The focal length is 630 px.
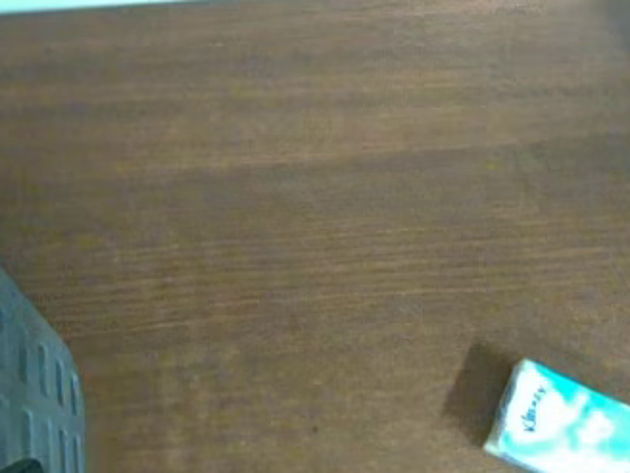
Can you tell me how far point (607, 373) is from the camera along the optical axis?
0.35 metres

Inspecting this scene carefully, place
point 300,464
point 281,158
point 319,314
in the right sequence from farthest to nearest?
point 281,158
point 319,314
point 300,464

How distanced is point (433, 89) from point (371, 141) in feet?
0.21

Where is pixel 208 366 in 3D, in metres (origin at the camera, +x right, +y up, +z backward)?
(-0.062, -0.076, -0.369)

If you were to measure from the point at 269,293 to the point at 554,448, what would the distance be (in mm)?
186

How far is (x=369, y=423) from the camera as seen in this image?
0.35 meters

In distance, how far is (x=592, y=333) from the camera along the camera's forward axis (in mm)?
366

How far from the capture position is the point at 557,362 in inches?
14.16

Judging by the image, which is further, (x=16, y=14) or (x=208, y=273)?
(x=16, y=14)

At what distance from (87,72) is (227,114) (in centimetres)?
10.8

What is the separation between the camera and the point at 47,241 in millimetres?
408

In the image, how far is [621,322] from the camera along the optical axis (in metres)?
0.37

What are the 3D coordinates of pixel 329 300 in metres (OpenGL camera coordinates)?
(0.010, -0.040, -0.383)

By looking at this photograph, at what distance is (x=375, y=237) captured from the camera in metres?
0.40

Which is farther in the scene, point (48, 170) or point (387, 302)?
point (48, 170)

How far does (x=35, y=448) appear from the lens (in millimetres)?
267

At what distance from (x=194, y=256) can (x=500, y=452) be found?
0.22m

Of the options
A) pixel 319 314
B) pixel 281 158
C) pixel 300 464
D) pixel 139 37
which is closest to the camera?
pixel 300 464

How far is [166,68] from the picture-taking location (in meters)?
0.46

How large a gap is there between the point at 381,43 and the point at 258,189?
14.9 centimetres

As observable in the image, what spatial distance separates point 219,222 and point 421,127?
0.15m

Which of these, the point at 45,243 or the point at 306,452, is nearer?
the point at 306,452

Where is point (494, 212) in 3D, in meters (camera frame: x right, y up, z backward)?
(0.119, 0.016, -0.404)
